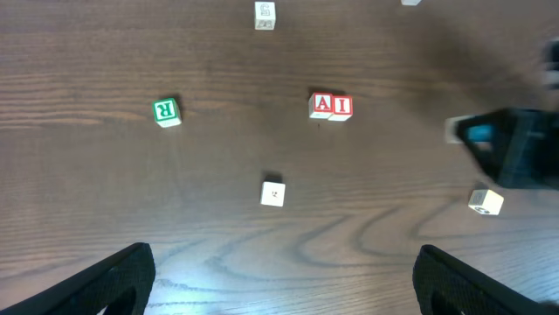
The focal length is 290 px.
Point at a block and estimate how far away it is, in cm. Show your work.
Pixel: (486, 200)
Opposite edges: (481, 213), (490, 191)
Apparent size = sqrt((490 - 481)^2 + (213 - 191)^2) = 24 px
Actual size: about 3.9 cm
Distance = focal length * actual size / apparent size = 290 * 3.9 / 24 = 47.1 cm
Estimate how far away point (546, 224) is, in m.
0.481
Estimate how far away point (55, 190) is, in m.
0.381
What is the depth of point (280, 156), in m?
0.432
